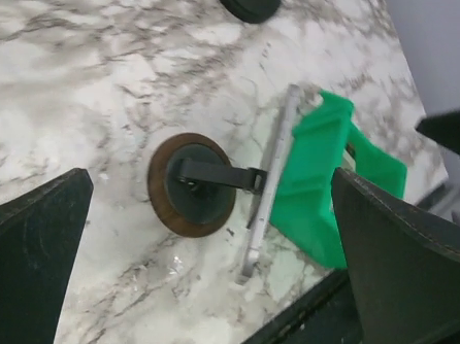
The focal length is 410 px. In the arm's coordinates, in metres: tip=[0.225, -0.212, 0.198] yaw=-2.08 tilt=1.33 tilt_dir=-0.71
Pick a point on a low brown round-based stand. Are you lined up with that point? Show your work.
Low brown round-based stand: pixel (192, 208)
Going straight down, the gripper lands at: (51, 230)
Error right in the picture ≈ 0.111 m
Error up in the picture ≈ 0.027 m
Picture right, in the arm's axes = (cos(yaw), sin(yaw)) = (cos(-2.08), sin(-2.08)) = (-0.487, -0.873)
Picture up, in the arm's axes = (-sin(yaw), cos(yaw)) = (0.873, -0.487)
Move = error right × picture right + error up × picture up = 0.111 × (-0.487, -0.873) + 0.027 × (0.873, -0.487) = (-0.030, -0.110) m
Goal = tip + move = (0.225, -0.212) + (-0.030, -0.110) = (0.195, -0.322) m
Length of the move = √((-0.030)² + (-0.110)²) = 0.114 m
Lined up (within 0.02 m)? 0.114 ≥ 0.02, so no
